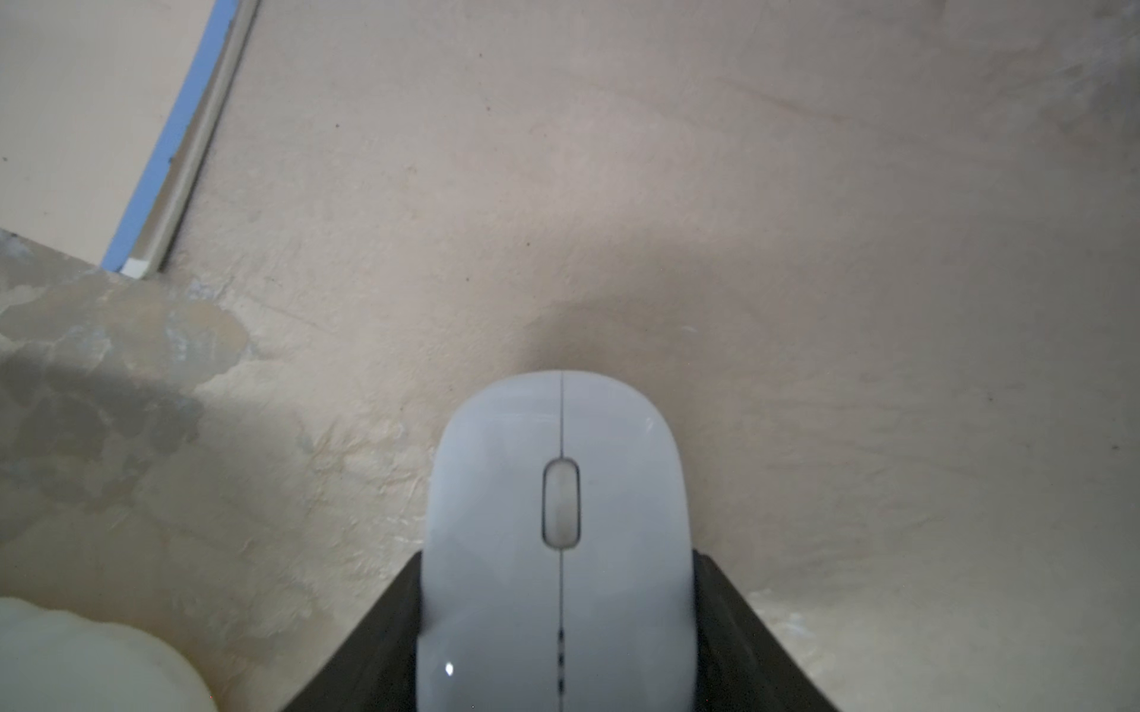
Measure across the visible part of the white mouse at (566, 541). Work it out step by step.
True size ≈ 5.4 cm
Edges: (425, 541), (690, 541)
Size in the image = 690 - 425 = 265 px
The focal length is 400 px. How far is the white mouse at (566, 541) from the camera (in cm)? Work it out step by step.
Distance = focal length × true size / size in the image = 400 × 5.4 / 265 = 8.2 cm
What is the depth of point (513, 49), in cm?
12.6
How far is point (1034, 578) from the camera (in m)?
0.12
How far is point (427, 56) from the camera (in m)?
0.13
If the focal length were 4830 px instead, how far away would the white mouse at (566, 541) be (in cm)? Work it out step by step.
Distance = focal length × true size / size in the image = 4830 × 5.4 / 265 = 98.4 cm
